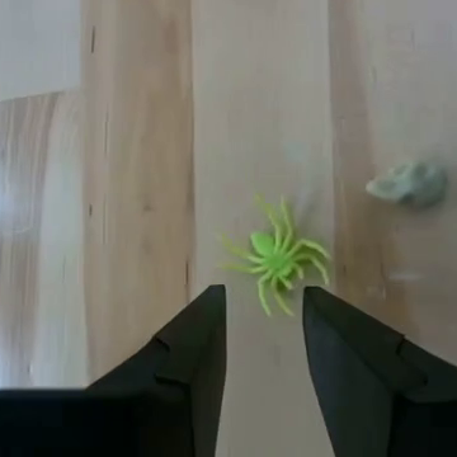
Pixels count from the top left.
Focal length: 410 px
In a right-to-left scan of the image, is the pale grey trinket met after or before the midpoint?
before
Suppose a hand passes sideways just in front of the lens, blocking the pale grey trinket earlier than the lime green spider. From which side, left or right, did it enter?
right
